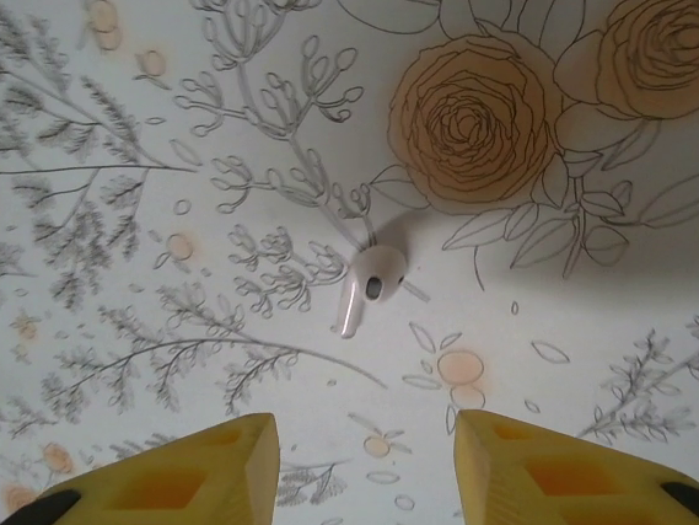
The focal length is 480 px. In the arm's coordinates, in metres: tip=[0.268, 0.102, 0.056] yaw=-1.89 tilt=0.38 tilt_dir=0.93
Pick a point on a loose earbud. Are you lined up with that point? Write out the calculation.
Loose earbud: pixel (370, 282)
Where the gripper would land: (422, 330)
Offset right in the image ≈ -0.011 m
Offset up in the image ≈ 0.016 m
Image right, in the arm's axes = (cos(yaw), sin(yaw)) = (cos(-1.89), sin(-1.89)) = (-0.314, -0.949)
Image up, in the arm's axes = (-sin(yaw), cos(yaw)) = (0.949, -0.314)
Move = offset right * image right + offset up * image up = -0.011 * (-0.314, -0.949) + 0.016 * (0.949, -0.314) = (0.019, 0.005) m
Goal = tip + move = (0.268, 0.102) + (0.019, 0.005) = (0.287, 0.107) m
Length of the move = sqrt(0.019^2 + 0.005^2) = 0.01965 m
Lined up (within 0.02 m)? 0.01965 < 0.02, so yes
